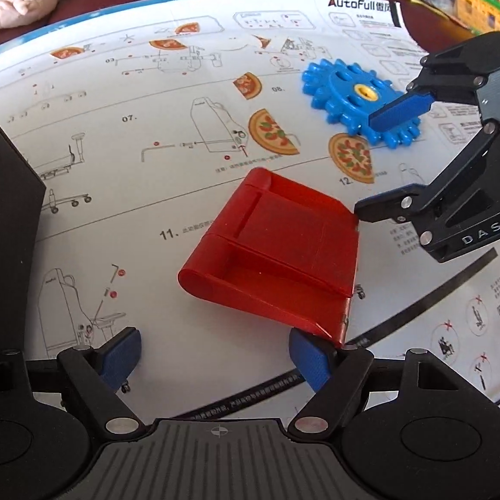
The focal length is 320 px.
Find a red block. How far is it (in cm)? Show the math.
Position in the image: (279, 253)
Edge pixels: (210, 225), (354, 276)
Size in the image = √((354 − 210)² + (276 − 225)²) = 153 px
Actual size ≈ 7.4 cm
Depth = focal length × actual size ÷ size in the image = 320 × 7.4 ÷ 153 = 15.5 cm
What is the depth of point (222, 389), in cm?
15.8
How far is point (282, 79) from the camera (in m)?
0.27
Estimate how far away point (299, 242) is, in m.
0.15
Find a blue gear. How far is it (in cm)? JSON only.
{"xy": [331, 84], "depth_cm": 24.9}
